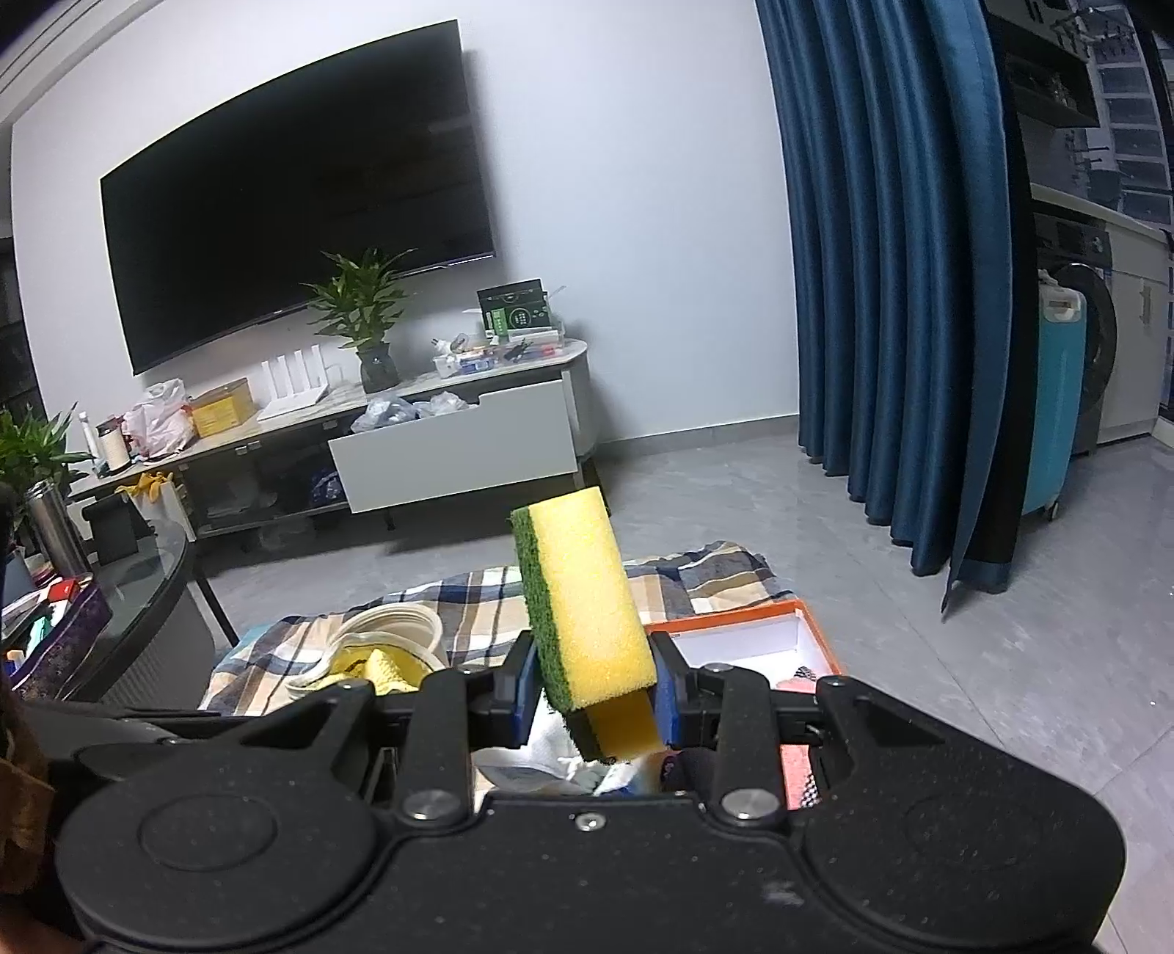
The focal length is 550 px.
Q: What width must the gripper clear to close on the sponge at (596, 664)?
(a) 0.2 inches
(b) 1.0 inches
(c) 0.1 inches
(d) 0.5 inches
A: b
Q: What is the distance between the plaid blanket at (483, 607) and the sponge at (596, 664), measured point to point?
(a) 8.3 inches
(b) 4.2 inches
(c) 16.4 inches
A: c
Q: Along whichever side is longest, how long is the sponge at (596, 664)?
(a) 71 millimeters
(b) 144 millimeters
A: a
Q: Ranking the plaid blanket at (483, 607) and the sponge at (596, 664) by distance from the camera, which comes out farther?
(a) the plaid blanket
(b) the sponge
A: a
